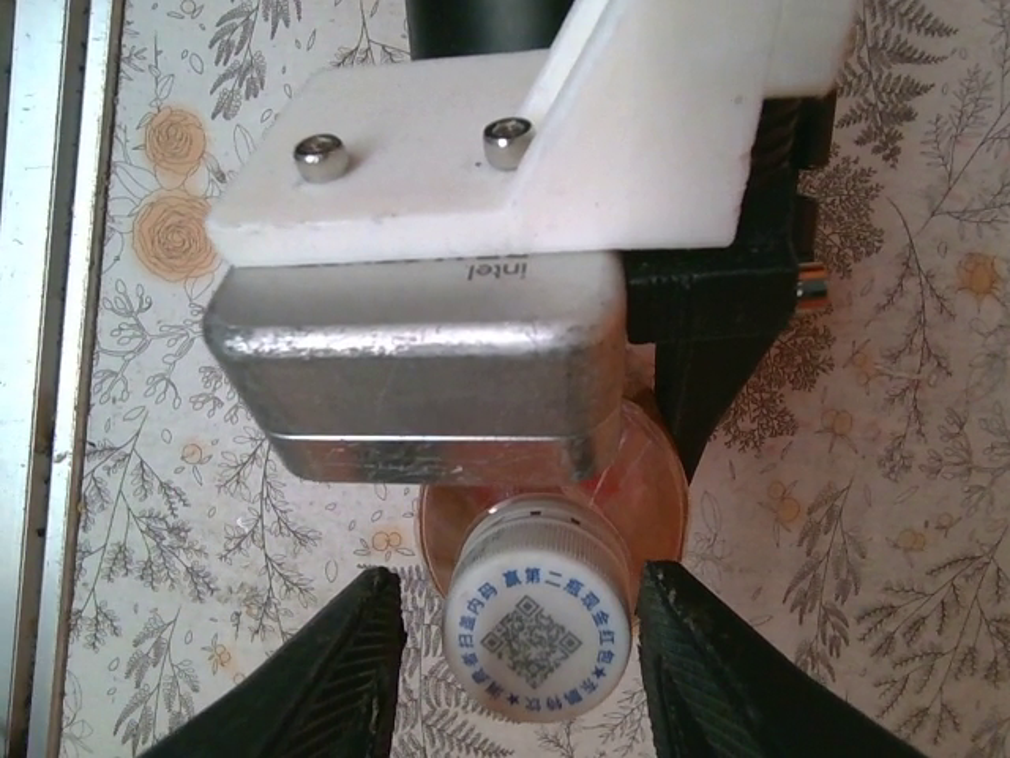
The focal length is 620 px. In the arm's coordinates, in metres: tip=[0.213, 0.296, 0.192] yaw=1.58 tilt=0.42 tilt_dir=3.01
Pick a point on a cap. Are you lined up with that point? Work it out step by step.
Cap: pixel (542, 626)
Spot straight below the gripper: (520, 590)
Offset right in the picture ≈ 0.003 m
Offset up in the picture ≈ -0.003 m
Picture right, in the arm's axes = (cos(yaw), sin(yaw)) = (cos(1.58), sin(1.58)) = (-0.009, 1.000)
Picture up, in the arm's axes = (-sin(yaw), cos(yaw)) = (-1.000, -0.009)
Move = offset right × picture right + offset up × picture up = 0.003 × (-0.009, 1.000) + (-0.003) × (-1.000, -0.009) = (0.003, 0.003) m
Goal = tip + move = (0.213, 0.296) + (0.003, 0.003) = (0.216, 0.299) m
Length of the move = √(0.003² + 0.003²) = 0.004 m
Lined up (within 0.02 m)? 0.004 < 0.02, so yes
